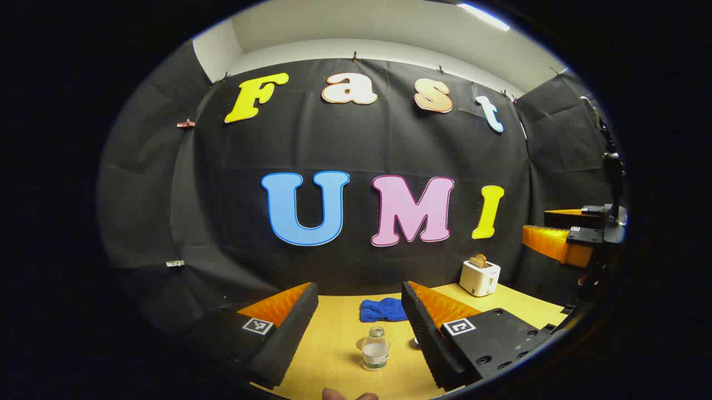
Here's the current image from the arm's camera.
Q: Tell me whether pixel (474,195) is closer to the camera than pixel (273,313). (Y/N)
A: N.
Q: Could you estimate how far pixel (257,235) is from the camera in mm?
A: 646 mm.
Q: What's the length of the vector from pixel (402,249) to pixel (274,264) in mm?
A: 552 mm.
Q: Could you estimate how far pixel (290,184) is from the camera in mm?
A: 642 mm.
Q: Need depth of pixel (207,191) from the camera. [mm]
A: 612 mm.
Q: Tell me if pixel (274,264) is nearer to the camera than 1000 mm. (Y/N)
A: Y.
